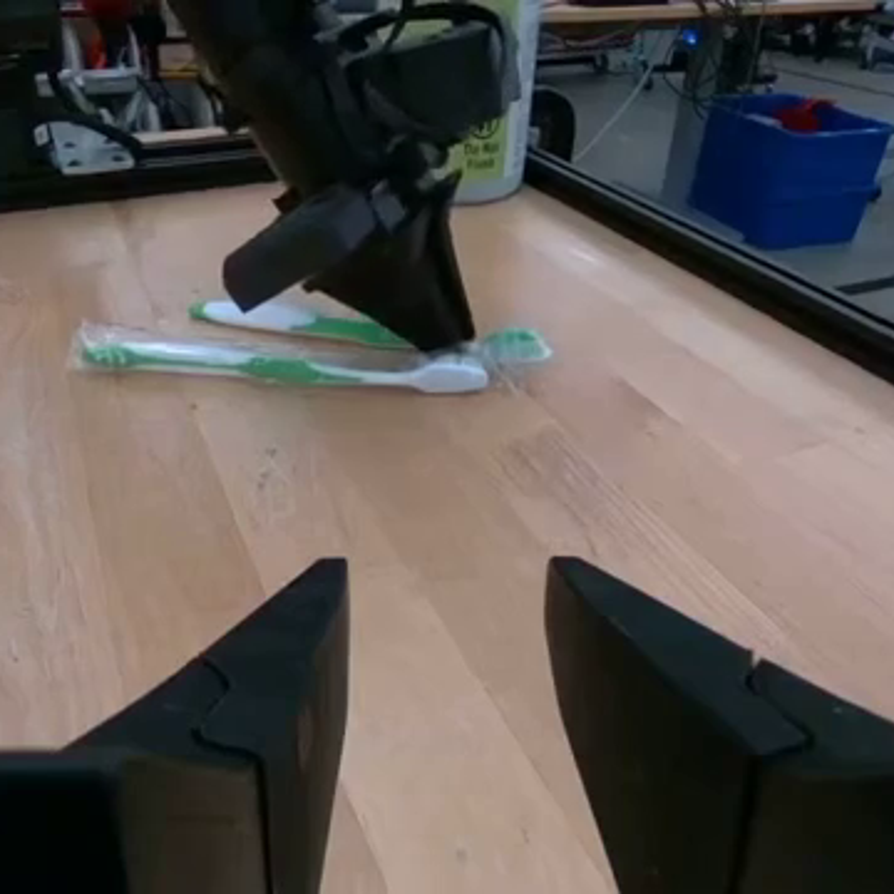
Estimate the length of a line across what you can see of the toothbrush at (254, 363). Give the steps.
True span ≈ 18.8 cm
Edge pixels: (82, 355), (487, 375)
Span in pixels = √((487 − 82)² + (375 − 355)²) = 405 px
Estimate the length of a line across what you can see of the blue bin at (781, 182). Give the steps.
True span ≈ 55.8 cm
Edge pixels: (701, 146), (869, 200)
Span in pixels = √((869 − 701)² + (200 − 146)²) = 176 px
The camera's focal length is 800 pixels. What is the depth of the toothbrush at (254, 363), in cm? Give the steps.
Depth = focal length × true span / span in pixels = 800 × 18.8 / 405 = 37.1 cm
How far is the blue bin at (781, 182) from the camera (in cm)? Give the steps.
Depth = focal length × true span / span in pixels = 800 × 55.8 / 176 = 253.6 cm
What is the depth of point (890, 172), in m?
3.142
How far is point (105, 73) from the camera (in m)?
1.875
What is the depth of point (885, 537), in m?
0.278
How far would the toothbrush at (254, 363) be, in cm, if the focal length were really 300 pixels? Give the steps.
Depth = focal length × true span / span in pixels = 300 × 18.8 / 405 = 13.9 cm
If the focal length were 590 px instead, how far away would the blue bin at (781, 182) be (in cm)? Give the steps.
Depth = focal length × true span / span in pixels = 590 × 55.8 / 176 = 187.1 cm
